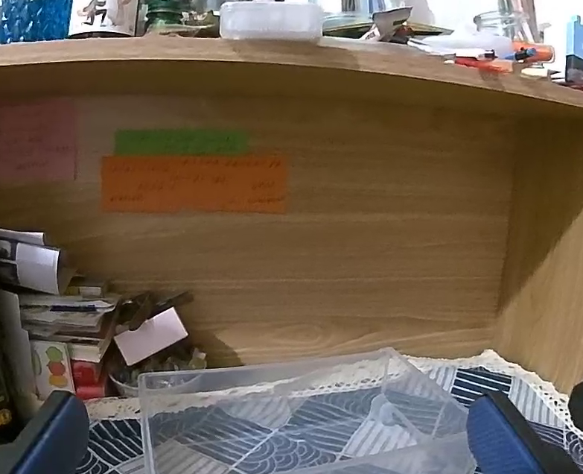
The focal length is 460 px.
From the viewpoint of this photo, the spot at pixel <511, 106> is 42 centimetres away.
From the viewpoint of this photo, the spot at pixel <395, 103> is 51 centimetres away.
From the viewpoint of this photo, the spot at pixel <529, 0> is 46 centimetres away.
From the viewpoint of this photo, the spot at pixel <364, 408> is 47 centimetres away.
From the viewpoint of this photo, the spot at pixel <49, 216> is 46 centimetres away.
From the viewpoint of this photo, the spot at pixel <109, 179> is 47 centimetres away.
